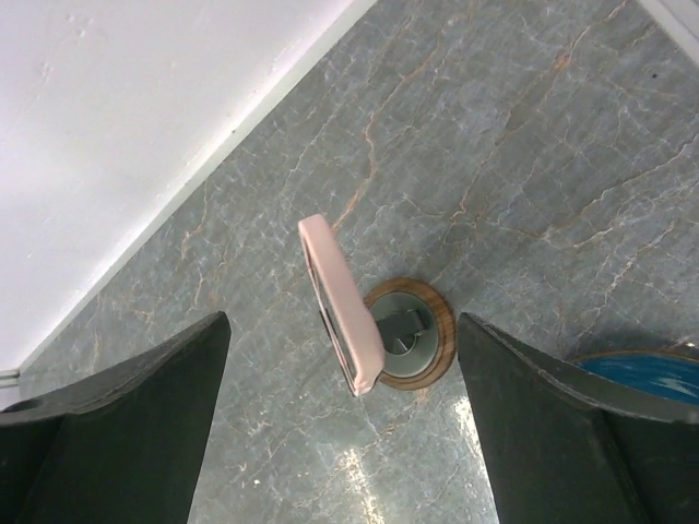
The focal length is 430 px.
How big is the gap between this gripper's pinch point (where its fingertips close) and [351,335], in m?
0.019

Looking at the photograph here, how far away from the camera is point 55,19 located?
1.114ft

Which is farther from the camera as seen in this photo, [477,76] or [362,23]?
[362,23]

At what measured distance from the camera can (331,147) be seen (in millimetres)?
419

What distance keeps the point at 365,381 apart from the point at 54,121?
43.0 centimetres

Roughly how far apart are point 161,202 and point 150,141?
0.362 feet

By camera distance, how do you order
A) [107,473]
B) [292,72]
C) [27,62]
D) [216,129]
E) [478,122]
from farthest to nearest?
1. [216,129]
2. [292,72]
3. [27,62]
4. [478,122]
5. [107,473]

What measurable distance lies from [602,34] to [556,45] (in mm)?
29

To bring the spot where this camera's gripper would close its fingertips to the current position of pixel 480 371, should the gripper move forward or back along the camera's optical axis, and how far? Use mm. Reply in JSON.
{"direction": "back", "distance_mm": 25}

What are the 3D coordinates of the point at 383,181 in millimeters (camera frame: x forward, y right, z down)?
(383, 33, -73)

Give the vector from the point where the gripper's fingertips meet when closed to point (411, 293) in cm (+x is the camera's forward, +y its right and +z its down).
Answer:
(20.5, 5.4, 0.4)

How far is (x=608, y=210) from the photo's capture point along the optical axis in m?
0.282

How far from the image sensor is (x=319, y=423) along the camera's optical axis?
412 millimetres

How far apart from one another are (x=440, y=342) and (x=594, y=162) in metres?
0.169

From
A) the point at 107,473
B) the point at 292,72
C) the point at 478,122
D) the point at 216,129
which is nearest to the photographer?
the point at 107,473

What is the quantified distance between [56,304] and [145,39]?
21.07 inches

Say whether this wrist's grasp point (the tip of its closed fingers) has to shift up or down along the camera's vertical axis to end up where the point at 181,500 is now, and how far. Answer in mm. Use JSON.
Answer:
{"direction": "down", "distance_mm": 40}

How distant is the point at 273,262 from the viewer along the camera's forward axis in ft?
1.499

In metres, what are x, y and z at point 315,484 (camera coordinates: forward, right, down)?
(0.411, -0.031, 0.214)

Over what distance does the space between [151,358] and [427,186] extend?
29.4cm

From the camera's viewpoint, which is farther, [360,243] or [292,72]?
[292,72]

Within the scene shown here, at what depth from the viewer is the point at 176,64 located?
41.6 centimetres

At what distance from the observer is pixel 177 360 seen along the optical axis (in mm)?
105

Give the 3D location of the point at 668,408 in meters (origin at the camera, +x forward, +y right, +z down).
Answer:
(0.067, 0.051, 0.023)

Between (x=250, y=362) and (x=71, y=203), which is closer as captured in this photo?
(x=250, y=362)

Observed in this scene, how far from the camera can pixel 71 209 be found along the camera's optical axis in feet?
1.757

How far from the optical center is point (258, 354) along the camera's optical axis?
464mm
